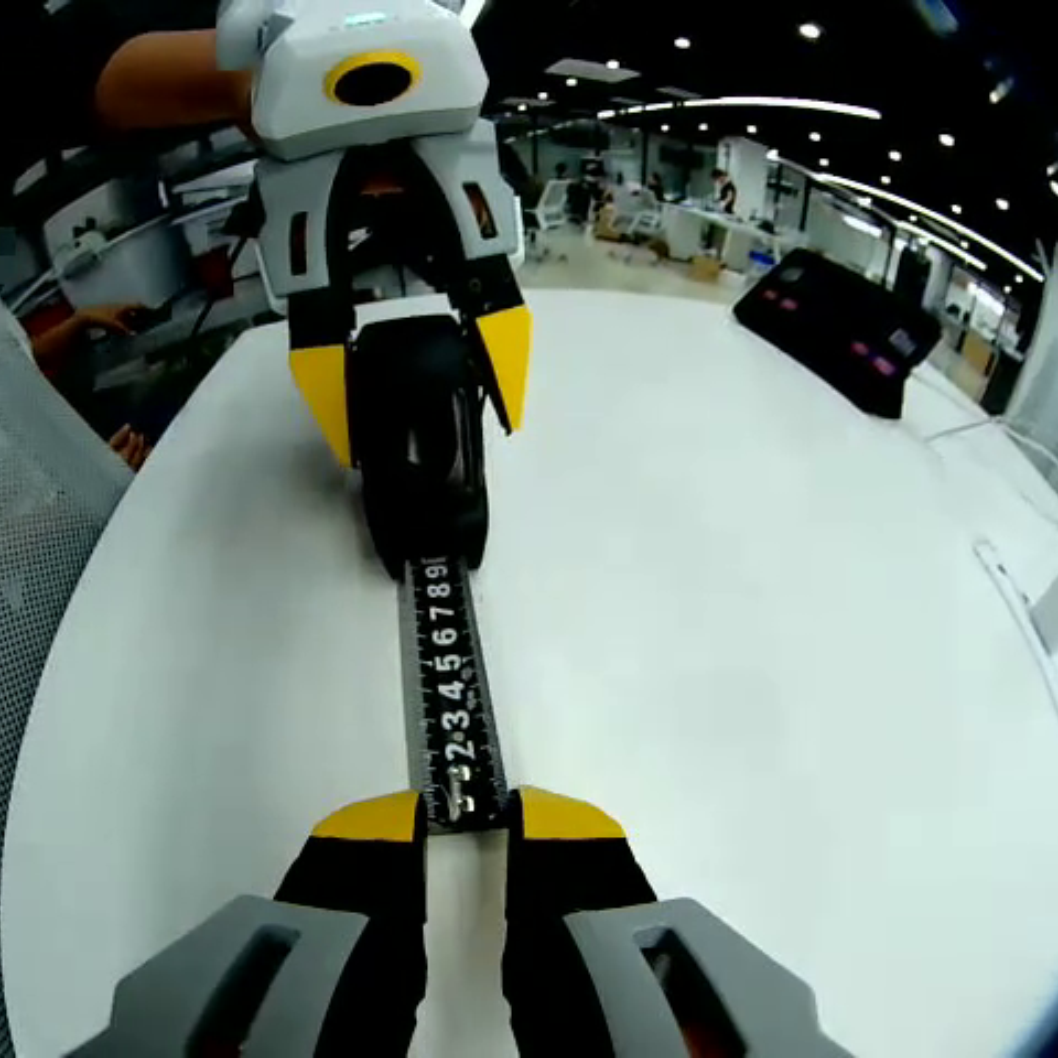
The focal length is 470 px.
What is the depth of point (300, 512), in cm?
22.5
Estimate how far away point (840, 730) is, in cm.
12.2
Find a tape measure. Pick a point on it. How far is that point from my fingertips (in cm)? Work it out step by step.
Where the fingertips would meet: at (480, 774), depth ≈ 12.5 cm
Tape measure: at (455, 754), depth ≈ 12.4 cm
Ahead = object depth - fingertip depth = 12.4 - 12.5 = -0.1 cm
Right of the fingertips ≈ -0.7 cm
Down from the fingertips ≈ -0.7 cm
Total distance = sqrt(ahead^2 + right^2 + down^2) = sqrt((-0.1)^2 + (-0.7)^2 + (-0.7)^2) = 1.0 cm
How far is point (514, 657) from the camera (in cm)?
16.1
